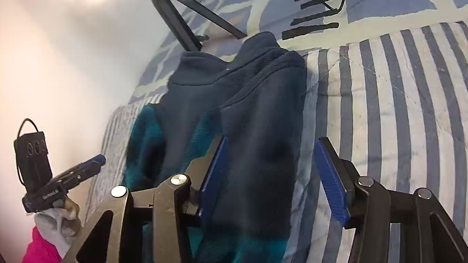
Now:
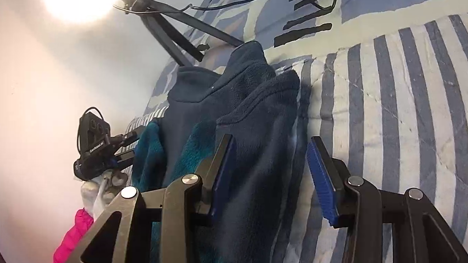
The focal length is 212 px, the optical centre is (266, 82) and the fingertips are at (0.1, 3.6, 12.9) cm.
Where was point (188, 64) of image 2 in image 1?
[194, 50]
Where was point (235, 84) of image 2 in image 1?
[253, 67]
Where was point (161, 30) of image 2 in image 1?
[172, 13]
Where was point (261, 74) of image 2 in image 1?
[278, 58]
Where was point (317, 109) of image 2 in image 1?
[336, 88]
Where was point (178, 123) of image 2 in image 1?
[182, 107]
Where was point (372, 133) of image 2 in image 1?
[386, 105]
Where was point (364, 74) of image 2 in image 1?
[375, 61]
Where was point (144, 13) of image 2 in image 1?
out of view
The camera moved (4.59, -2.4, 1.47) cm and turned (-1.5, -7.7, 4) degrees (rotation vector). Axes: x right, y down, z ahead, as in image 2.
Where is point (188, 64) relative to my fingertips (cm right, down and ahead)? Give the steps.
Same point in image 1: (194, 50)
Lens distortion: small
Without the rotation = (194, 50) rotated by (1.5, 7.7, -4) degrees = (222, 50)
Disparity in x = 222 - 188 = 34 px
Pixels from centre = 222 - 266 = -44 px
Depth = (focal length * move right - pixels from centre * move ahead) / disparity = (212 * 4.59 - (-44) * 1.47) / 34 = (973.08 - (-64.68)) / 34 = 1037.76 / 34 = 30.5 cm
Right of the camera: about -11.9 cm
Down from the camera: about -2.7 cm
Offset = (right, down, depth) - fingertips = (-11.9, -2.7, 30.5) - (0.1, 3.6, 12.9) = (-12.0, -6.3, 17.6) cm
Is that point where the fingertips would close? no
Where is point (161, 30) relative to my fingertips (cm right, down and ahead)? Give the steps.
Same point in image 1: (172, 13)
Lens distortion: large, but it has little effect on this depth
Without the rotation = (172, 13) rotated by (1.5, 7.7, -4) degrees = (199, 16)
Disparity in x = 199 - 161 = 38 px
Pixels from centre = 199 - 266 = -67 px
Depth = (focal length * move right - pixels from centre * move ahead) / disparity = (212 * 4.59 - (-67) * 1.47) / 38 = (973.08 - (-98.49)) / 38 = 1071.57 / 38 = 28.2 cm
Right of the camera: about -15.6 cm
Down from the camera: about -7.7 cm
Offset = (right, down, depth) - fingertips = (-15.6, -7.7, 28.2) - (0.1, 3.6, 12.9) = (-15.7, -11.3, 15.3) cm
Is that point where the fingertips would close? no
